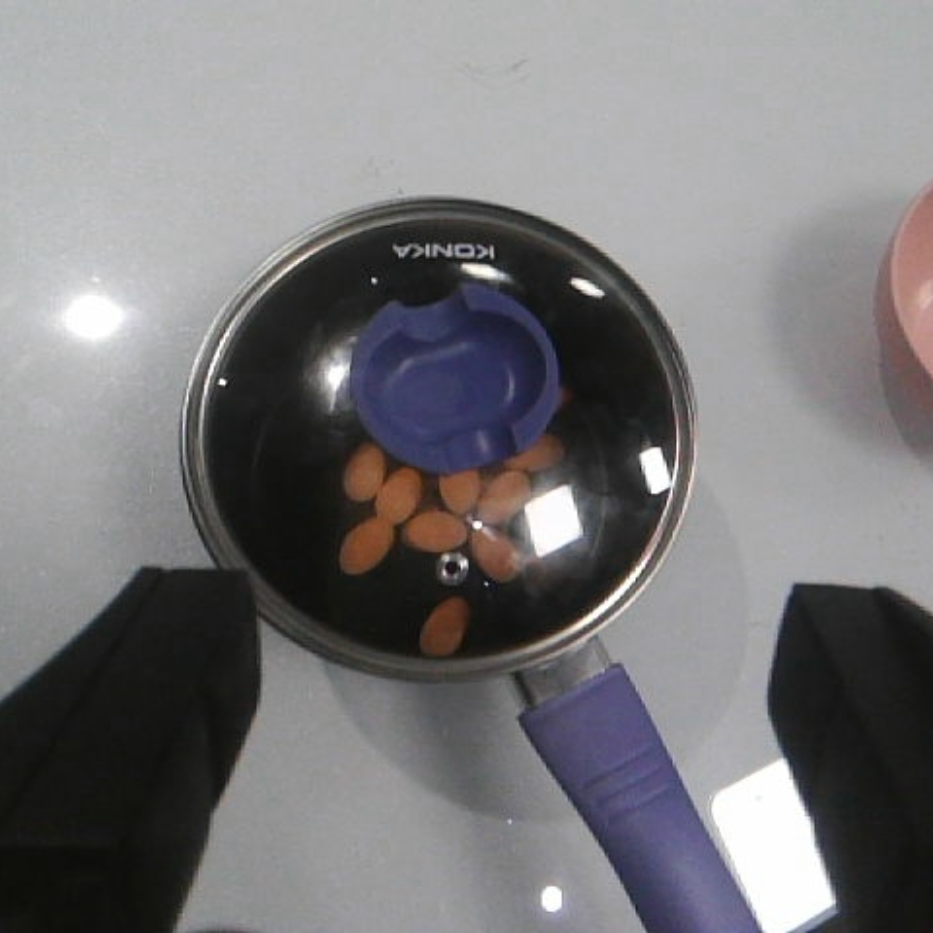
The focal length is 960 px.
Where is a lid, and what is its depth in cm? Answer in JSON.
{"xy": [440, 413], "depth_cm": 27.8}
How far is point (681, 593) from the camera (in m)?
0.401
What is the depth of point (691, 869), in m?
0.276
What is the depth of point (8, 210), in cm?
42.0
